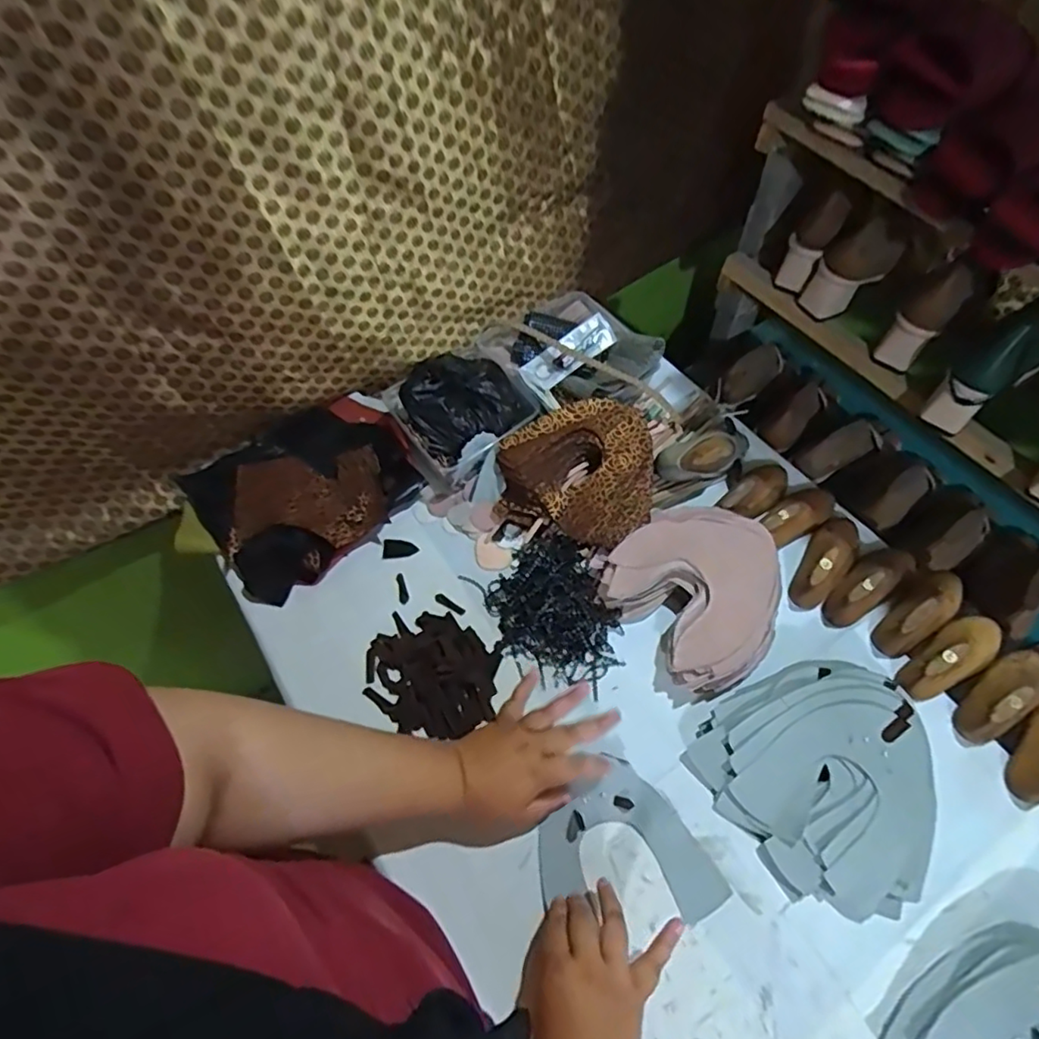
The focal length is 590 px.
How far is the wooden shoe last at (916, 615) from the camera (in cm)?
66.7
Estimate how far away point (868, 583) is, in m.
0.66
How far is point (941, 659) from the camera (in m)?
0.61
